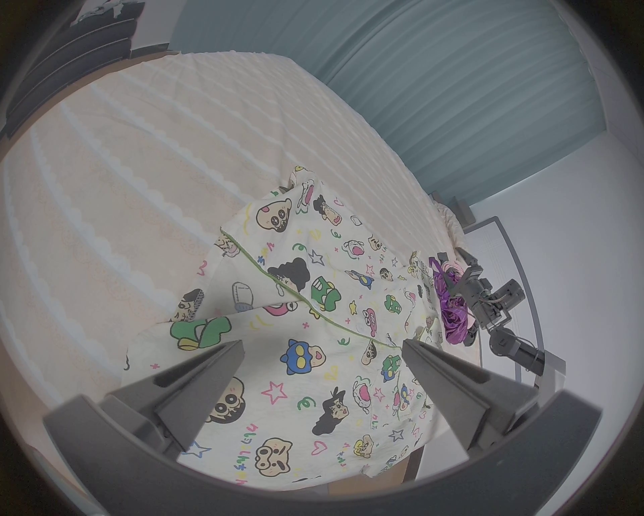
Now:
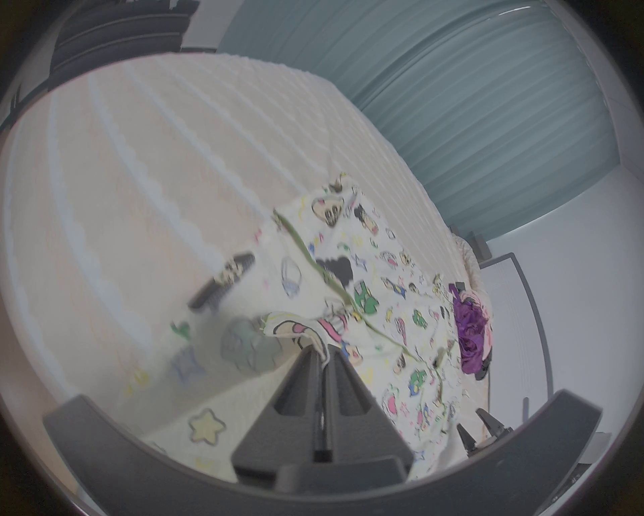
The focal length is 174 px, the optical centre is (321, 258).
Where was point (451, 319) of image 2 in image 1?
[431, 295]
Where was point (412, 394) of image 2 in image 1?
[386, 379]
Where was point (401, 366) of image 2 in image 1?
[372, 356]
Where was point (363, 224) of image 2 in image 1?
[323, 216]
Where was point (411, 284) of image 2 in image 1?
[382, 270]
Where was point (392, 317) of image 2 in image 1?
[359, 309]
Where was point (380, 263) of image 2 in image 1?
[343, 255]
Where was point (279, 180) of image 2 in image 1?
[222, 197]
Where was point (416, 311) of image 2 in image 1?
[388, 297]
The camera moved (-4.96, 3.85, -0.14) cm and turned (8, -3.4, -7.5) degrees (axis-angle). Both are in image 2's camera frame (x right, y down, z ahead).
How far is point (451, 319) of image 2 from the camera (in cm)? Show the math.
Same point in image 1: (431, 295)
Lens distortion: too large to triangulate
Depth ≈ 44.4 cm
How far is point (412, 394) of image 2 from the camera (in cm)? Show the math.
Same point in image 1: (386, 379)
Lens distortion: too large to triangulate
Depth ≈ 21.5 cm
